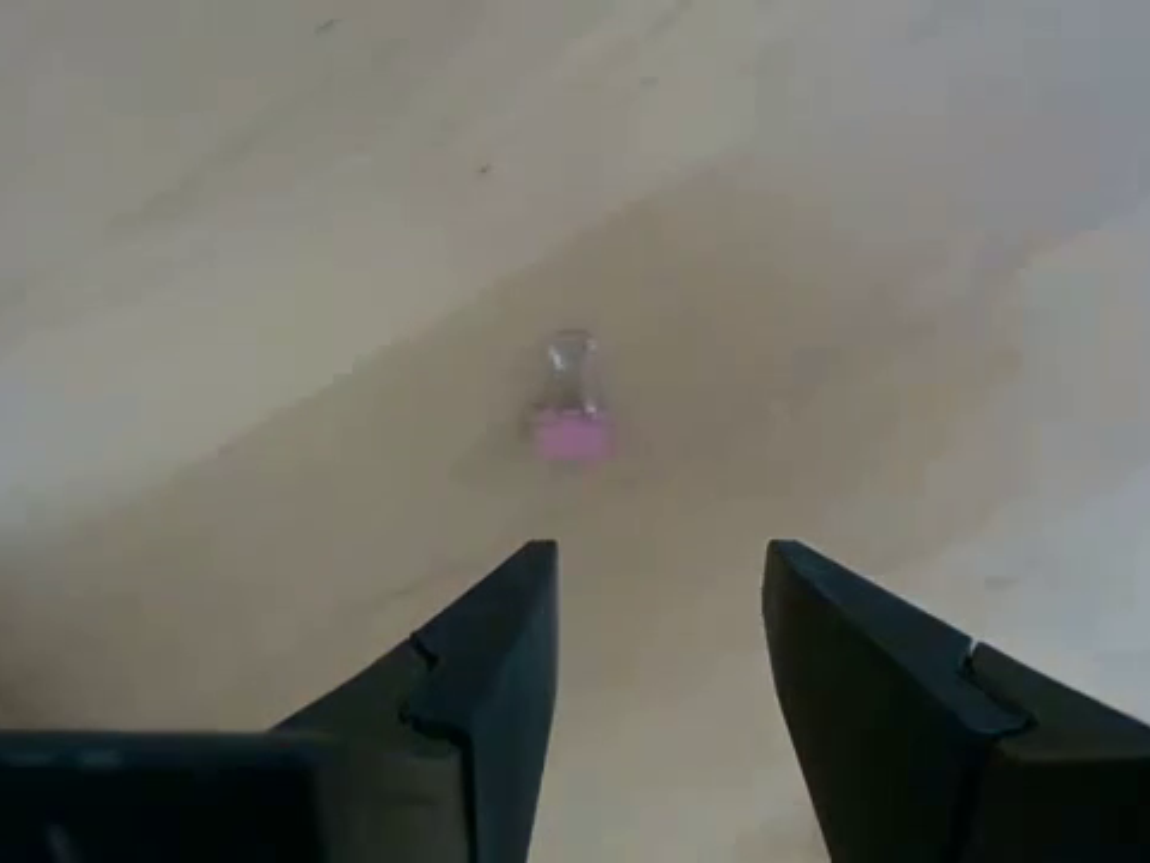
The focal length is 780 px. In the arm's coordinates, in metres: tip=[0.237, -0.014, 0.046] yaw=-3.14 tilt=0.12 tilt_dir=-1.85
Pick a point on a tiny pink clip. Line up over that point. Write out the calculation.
Tiny pink clip: pixel (573, 420)
Where the gripper would land: (607, 458)
Error right in the image ≈ -0.007 m
Error up in the image ≈ 0.008 m
Image right, in the arm's axes = (cos(yaw), sin(yaw)) = (cos(-3.14), sin(-3.14)) = (-1.000, -0.002)
Image up, in the arm's axes = (-sin(yaw), cos(yaw)) = (0.002, -1.000)
Move = error right × image right + error up × image up = -0.007 × (-1.000, -0.002) + 0.008 × (0.002, -1.000) = (0.007, -0.008) m
New position = tip + move = (0.237, -0.014) + (0.007, -0.008) = (0.244, -0.022) m
Distance to move = √(0.007² + (-0.008)²) = 0.011 m
Lined up before moving (within 0.02 m)? 0.011 < 0.02, so yes
